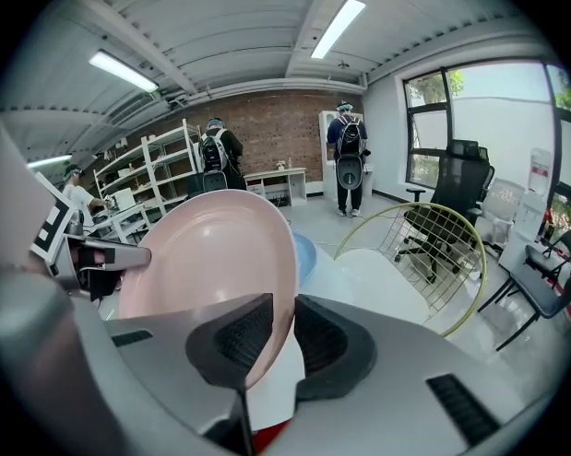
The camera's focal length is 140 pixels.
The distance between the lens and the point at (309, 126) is 102 inches.
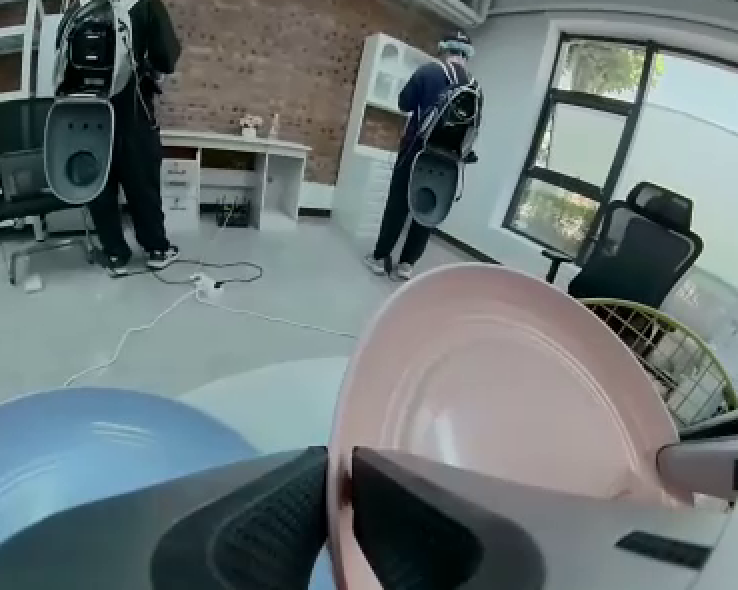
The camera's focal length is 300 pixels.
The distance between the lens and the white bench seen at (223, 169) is 90 inches.
